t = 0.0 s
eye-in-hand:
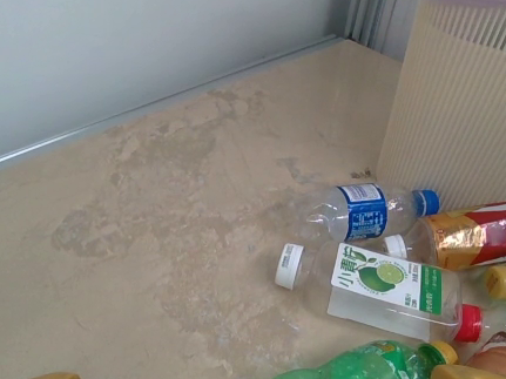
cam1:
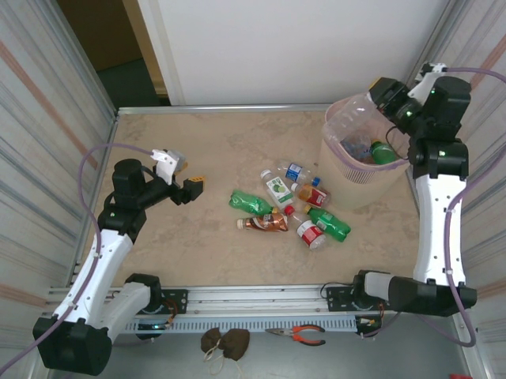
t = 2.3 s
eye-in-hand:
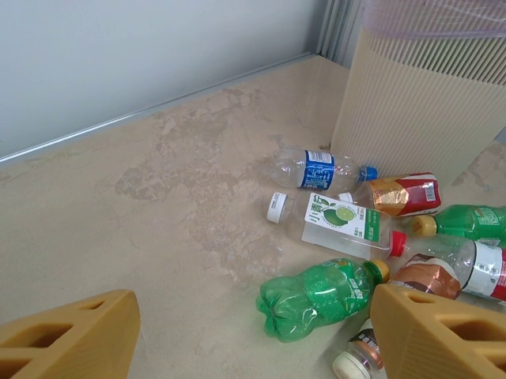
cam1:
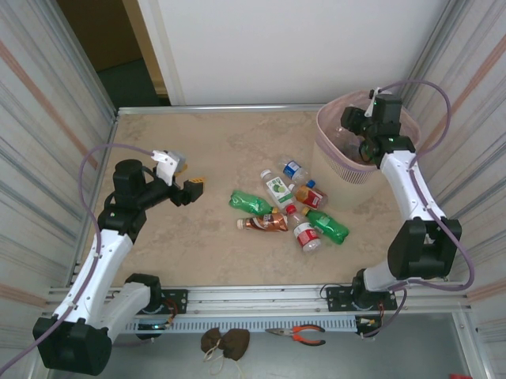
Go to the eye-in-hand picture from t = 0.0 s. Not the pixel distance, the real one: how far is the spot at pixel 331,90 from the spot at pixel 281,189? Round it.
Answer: 10 inches.
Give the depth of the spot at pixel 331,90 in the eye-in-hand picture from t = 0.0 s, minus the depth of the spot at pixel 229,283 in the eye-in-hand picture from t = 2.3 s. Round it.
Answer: 14 inches.
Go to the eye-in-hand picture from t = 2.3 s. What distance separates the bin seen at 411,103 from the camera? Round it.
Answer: 16 inches.
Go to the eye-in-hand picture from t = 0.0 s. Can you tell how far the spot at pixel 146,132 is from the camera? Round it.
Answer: 24 inches.
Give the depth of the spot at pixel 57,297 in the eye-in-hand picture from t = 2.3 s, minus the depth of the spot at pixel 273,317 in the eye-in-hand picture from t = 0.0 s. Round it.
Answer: -3 inches.
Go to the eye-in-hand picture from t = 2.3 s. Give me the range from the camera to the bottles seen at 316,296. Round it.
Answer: 12 inches.
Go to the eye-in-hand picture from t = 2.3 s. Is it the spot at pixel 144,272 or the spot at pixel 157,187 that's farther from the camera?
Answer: The spot at pixel 157,187.
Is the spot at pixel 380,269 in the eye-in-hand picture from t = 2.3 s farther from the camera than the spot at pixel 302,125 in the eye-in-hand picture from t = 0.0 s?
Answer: No.
